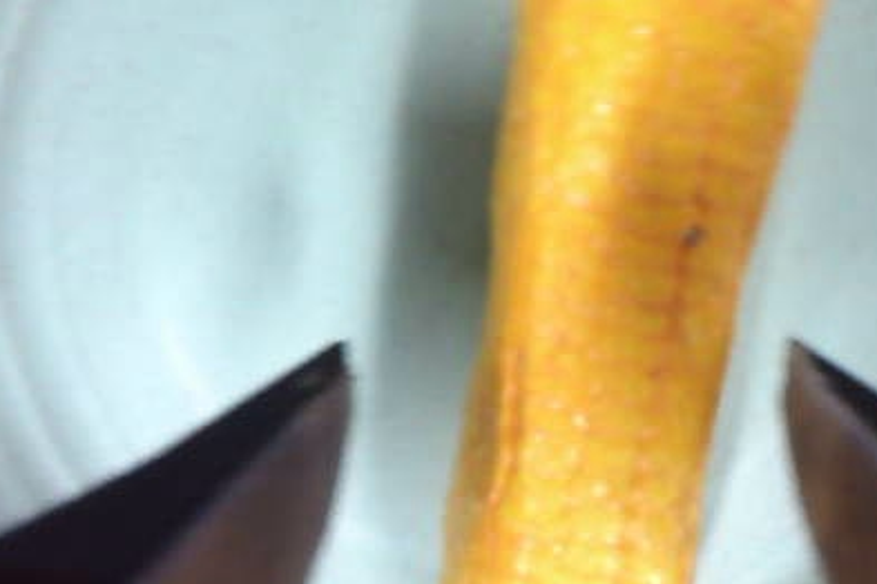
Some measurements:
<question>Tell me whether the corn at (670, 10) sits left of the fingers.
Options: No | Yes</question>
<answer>No</answer>
